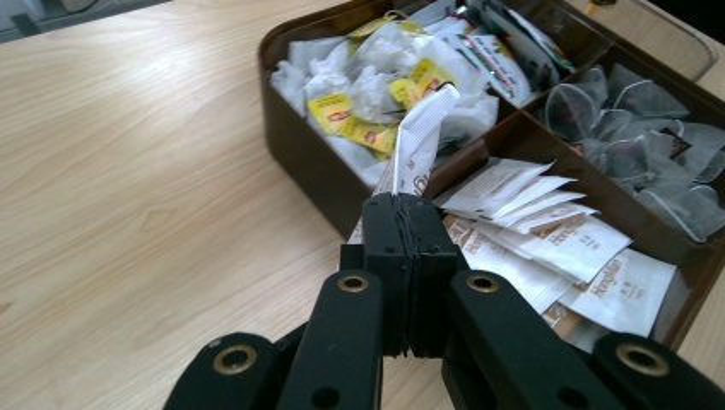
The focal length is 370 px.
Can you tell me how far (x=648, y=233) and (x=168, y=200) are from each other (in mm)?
276

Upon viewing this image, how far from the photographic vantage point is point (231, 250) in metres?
0.209

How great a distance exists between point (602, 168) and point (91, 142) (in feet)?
1.060

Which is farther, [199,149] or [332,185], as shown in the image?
[199,149]

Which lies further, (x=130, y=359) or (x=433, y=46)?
(x=433, y=46)

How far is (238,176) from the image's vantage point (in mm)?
234

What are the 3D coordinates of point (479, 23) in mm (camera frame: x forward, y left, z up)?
(286, -91, 142)

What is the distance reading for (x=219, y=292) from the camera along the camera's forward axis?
0.641ft

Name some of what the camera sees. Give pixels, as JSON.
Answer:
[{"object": "white paper sachet", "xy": [418, 142]}]

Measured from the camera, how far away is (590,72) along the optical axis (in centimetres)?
27.5

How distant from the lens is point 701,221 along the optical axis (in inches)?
8.02

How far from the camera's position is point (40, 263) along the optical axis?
0.189 m

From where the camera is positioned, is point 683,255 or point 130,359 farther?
point 683,255

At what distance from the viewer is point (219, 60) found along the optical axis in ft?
0.936

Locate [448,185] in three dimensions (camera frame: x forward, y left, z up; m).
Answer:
(0.235, -0.054, 0.013)

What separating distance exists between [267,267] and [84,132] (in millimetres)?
151

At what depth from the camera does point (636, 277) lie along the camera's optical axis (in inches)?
7.90

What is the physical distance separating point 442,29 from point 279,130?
141 mm
